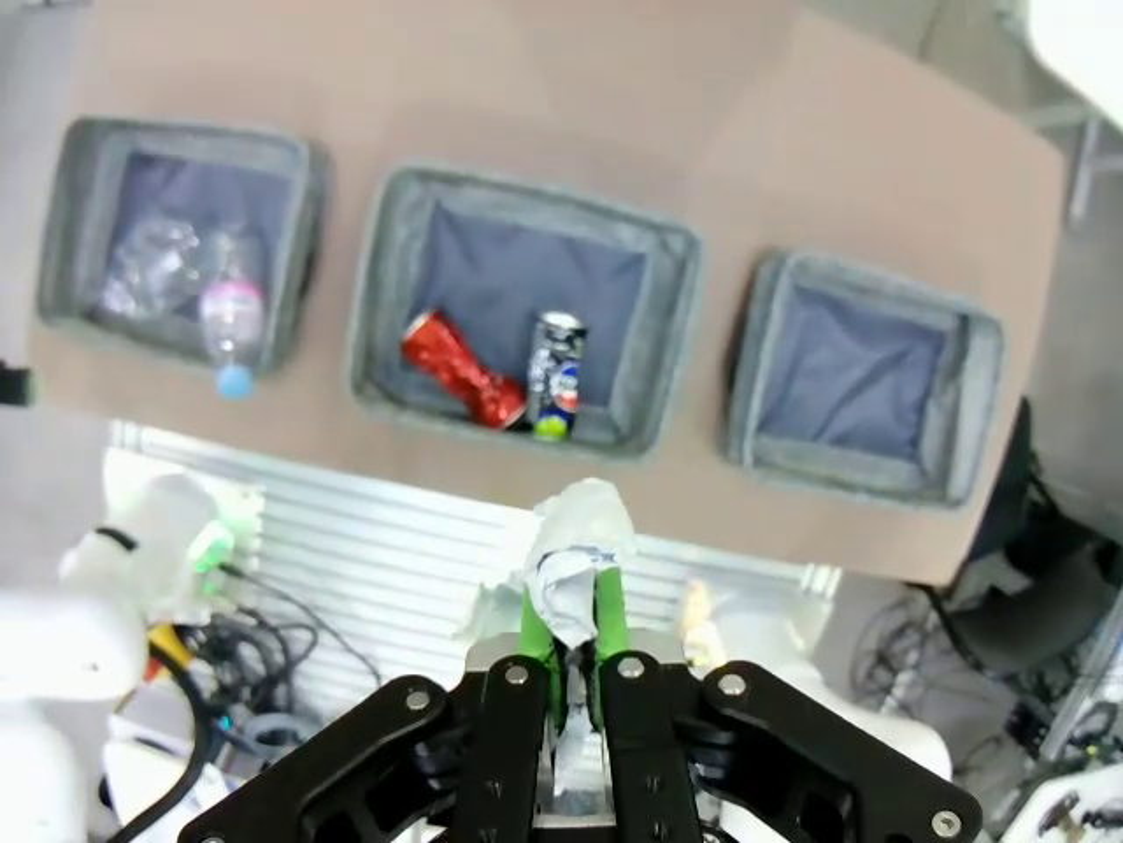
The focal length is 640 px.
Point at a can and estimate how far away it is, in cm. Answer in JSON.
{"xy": [558, 332], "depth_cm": 56.8}
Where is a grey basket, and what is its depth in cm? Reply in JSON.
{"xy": [99, 148], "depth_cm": 50.0}
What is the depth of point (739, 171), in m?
0.59
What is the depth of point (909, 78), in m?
0.56
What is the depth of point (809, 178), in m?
0.59
